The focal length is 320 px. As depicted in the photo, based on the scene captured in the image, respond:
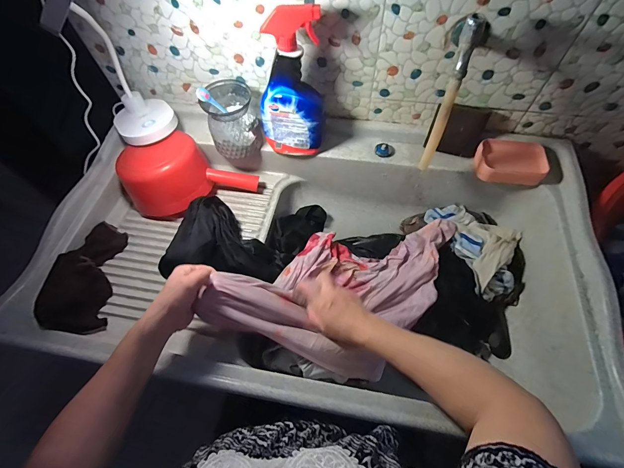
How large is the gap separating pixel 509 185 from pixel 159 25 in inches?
29.73

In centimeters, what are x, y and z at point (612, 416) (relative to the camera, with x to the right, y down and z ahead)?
(40.5, 24.6, 42.5)

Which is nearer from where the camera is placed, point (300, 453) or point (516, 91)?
point (300, 453)

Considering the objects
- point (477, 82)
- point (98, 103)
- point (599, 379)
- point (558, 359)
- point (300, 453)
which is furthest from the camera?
point (98, 103)

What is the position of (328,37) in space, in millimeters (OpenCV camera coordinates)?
(29, -348, 557)

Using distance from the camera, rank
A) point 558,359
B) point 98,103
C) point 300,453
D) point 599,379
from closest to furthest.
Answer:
point 300,453 < point 599,379 < point 558,359 < point 98,103

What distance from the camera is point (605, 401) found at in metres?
0.436

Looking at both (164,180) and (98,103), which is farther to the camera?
(98,103)

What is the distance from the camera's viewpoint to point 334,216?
2.767 ft

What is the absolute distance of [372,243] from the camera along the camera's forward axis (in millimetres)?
739

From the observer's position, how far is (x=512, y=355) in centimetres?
61.6

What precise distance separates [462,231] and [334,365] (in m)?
0.404

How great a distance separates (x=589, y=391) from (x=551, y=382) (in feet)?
0.235

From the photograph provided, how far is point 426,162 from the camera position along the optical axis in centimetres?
59.2

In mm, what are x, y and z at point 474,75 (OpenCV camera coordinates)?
(295, -287, 571)

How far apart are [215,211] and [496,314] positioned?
60.4 centimetres

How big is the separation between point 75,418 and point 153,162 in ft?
1.400

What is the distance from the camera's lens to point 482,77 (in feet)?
1.870

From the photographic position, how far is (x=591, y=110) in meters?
0.588

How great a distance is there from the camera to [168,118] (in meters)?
0.666

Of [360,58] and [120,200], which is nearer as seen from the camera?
[360,58]

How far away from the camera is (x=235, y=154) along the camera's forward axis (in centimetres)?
67.7

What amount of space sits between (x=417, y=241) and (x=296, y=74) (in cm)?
42.5
